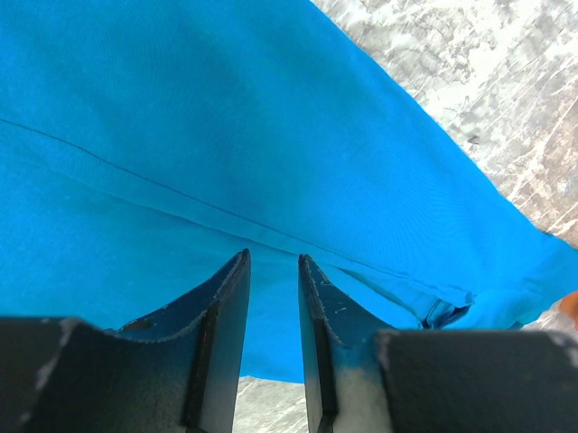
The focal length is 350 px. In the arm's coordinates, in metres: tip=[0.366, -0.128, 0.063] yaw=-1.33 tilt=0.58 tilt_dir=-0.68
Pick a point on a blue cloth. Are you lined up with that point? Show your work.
Blue cloth: at (179, 134)
Where the gripper would land: (233, 207)
Gap right in the image ≈ -0.022 m
Gap up in the image ≈ 0.043 m
Image right, in the arm's axes = (cos(yaw), sin(yaw)) = (cos(-1.33), sin(-1.33)) = (0.238, -0.971)
Image up, in the arm's axes = (-sin(yaw), cos(yaw)) = (0.971, 0.238)
Move = gap right × image right + gap up × image up = -0.022 × (0.238, -0.971) + 0.043 × (0.971, 0.238) = (0.037, 0.032) m
Target = tip + move = (0.366, -0.128) + (0.037, 0.032) = (0.403, -0.096) m
Length of the move = √(0.037² + 0.032²) = 0.049 m
Lined up (within 0.02 m)? 0.049 ≥ 0.02, so no
